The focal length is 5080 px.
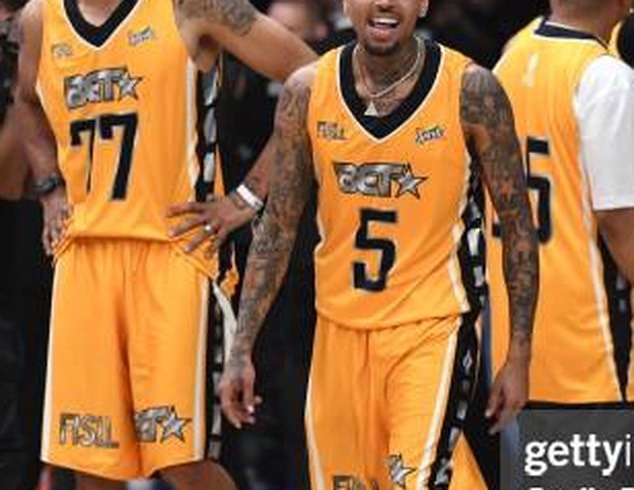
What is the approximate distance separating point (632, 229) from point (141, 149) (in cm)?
145

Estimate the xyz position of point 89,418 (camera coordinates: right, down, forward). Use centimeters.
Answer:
(-62, 47, 1374)

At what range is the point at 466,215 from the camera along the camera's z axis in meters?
13.0

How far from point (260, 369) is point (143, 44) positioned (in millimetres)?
4739

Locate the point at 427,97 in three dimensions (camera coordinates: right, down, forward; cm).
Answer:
(28, -37, 1285)

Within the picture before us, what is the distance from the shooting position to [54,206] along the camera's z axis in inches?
549

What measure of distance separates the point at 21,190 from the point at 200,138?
1.49 meters

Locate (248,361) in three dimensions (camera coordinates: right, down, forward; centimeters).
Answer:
(-17, 30, 1289)

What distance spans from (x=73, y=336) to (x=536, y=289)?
1.46 m

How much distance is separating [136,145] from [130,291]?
0.39 meters

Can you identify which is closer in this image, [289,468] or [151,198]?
[151,198]

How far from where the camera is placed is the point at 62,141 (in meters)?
13.9

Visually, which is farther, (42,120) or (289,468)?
(289,468)

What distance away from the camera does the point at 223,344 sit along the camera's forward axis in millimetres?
13744

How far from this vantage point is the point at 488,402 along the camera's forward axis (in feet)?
42.3

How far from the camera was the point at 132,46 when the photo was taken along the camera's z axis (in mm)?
13660

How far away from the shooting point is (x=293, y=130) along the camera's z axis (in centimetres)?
1306

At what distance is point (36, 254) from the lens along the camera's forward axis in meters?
18.0

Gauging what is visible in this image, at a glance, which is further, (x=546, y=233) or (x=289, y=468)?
(x=289, y=468)

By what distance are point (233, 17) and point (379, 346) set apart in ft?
4.19

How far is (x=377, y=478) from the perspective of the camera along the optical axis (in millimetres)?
12920
